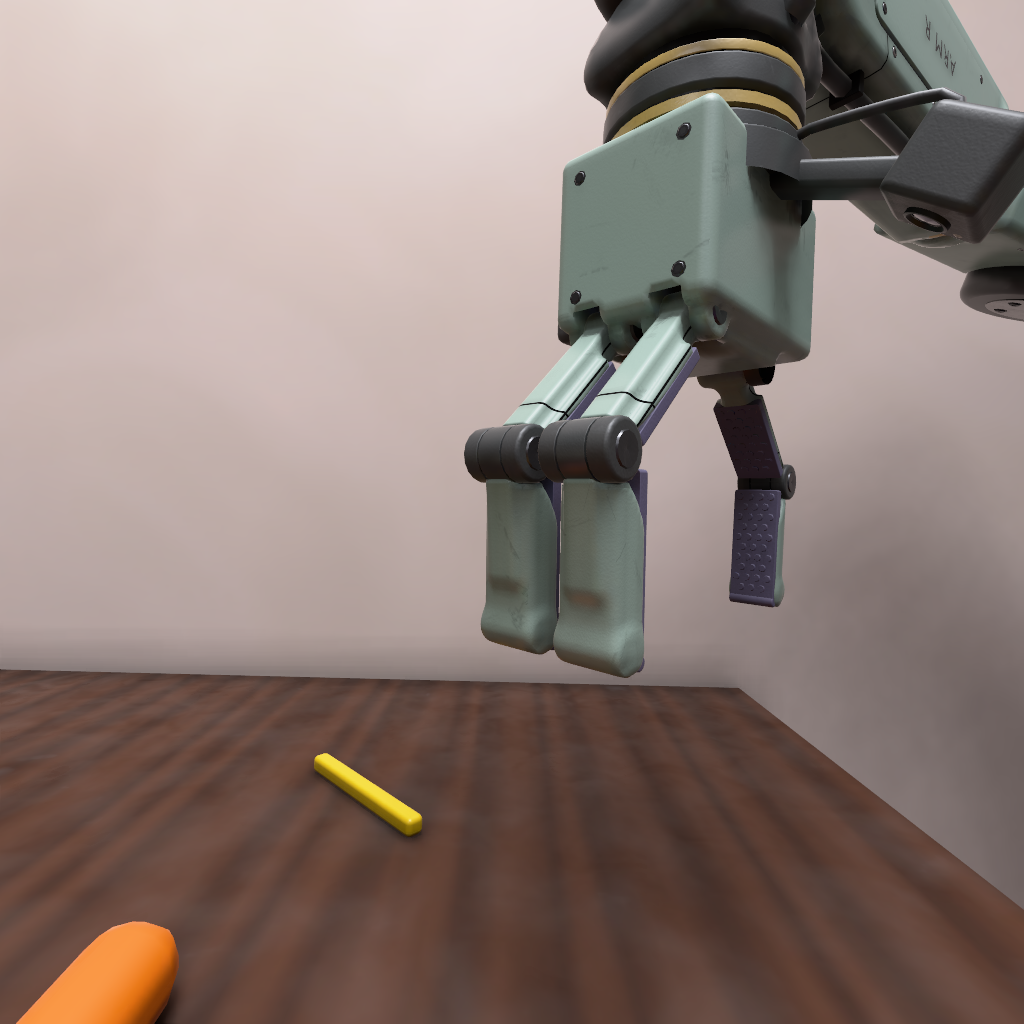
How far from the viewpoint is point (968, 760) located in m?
0.555

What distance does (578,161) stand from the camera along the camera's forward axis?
17.6 centimetres

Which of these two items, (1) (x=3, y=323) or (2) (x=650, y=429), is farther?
(1) (x=3, y=323)

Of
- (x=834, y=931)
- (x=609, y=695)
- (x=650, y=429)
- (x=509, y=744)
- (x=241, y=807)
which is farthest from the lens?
(x=609, y=695)

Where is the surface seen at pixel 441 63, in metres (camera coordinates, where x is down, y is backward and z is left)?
(-0.415, -0.532, 0.065)

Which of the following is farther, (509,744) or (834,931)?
(509,744)

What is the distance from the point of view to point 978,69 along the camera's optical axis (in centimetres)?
28.1

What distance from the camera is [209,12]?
1.729ft

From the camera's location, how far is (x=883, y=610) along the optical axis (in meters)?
0.551

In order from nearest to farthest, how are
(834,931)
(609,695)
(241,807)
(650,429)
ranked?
(650,429)
(834,931)
(241,807)
(609,695)

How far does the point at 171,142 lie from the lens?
52.8 cm

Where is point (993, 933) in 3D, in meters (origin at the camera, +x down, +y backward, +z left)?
(0.173, -0.236, -0.197)

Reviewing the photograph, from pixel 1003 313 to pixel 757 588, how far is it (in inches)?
14.12

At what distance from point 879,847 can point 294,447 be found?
20.26 inches

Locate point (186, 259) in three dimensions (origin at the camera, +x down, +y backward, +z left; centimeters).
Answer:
(-23.3, -53.1, 30.0)

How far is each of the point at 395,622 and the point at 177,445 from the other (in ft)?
0.854

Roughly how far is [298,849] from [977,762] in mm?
624

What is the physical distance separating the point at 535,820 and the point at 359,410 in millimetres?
379

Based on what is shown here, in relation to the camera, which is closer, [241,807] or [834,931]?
[834,931]

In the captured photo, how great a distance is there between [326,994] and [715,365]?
25.3 cm

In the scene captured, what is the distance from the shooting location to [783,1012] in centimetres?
19.5

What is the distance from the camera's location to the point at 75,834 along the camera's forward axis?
0.929 ft

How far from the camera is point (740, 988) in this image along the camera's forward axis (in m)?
0.205
